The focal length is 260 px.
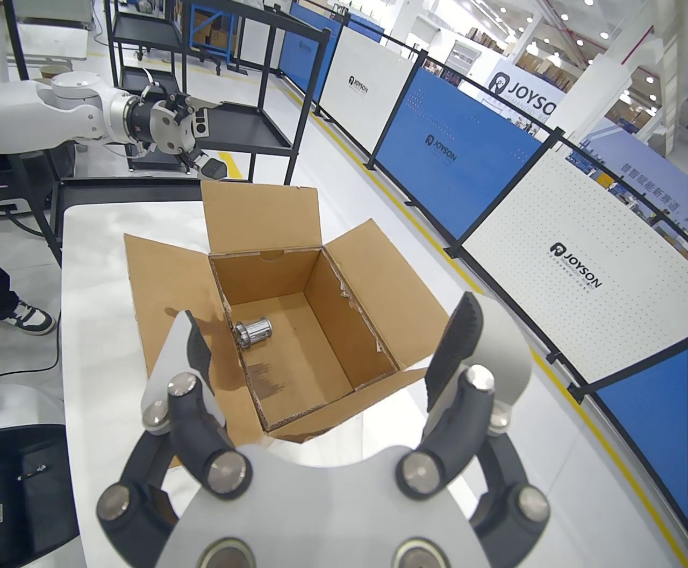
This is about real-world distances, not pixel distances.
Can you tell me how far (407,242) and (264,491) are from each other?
7.324 feet

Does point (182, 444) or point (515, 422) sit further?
point (515, 422)

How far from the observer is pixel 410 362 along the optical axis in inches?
16.64

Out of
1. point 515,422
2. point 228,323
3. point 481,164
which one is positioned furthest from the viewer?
point 481,164

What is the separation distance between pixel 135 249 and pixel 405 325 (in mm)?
415

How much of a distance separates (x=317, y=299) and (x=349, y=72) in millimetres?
3239

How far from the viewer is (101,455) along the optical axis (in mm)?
352

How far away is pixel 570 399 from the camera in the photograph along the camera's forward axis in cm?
177.2

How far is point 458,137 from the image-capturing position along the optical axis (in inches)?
79.44

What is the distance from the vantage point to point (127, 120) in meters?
0.378

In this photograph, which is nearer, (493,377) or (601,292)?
(493,377)

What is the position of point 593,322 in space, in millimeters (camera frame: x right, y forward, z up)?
(1806, 1721, -246)

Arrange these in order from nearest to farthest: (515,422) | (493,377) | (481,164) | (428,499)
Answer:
(428,499) < (493,377) < (515,422) < (481,164)

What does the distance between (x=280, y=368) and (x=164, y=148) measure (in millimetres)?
439

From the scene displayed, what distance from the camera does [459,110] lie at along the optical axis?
77.61 inches

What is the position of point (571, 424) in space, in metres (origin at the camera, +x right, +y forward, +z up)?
(1.562, 1.631, -0.905)

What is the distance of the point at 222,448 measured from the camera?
6.3cm

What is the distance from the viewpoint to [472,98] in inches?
74.32

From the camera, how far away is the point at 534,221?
1.815 metres

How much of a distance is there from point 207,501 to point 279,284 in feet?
1.817

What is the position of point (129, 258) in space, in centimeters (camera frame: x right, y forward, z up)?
(-25.8, 31.5, 3.5)

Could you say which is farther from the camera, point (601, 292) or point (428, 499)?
point (601, 292)
